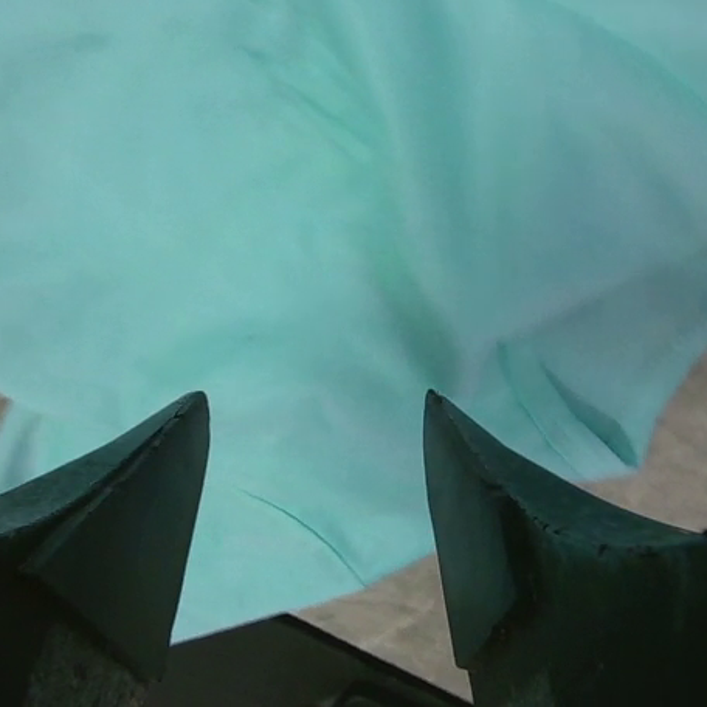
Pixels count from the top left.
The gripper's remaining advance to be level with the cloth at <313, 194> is 9.9 cm.
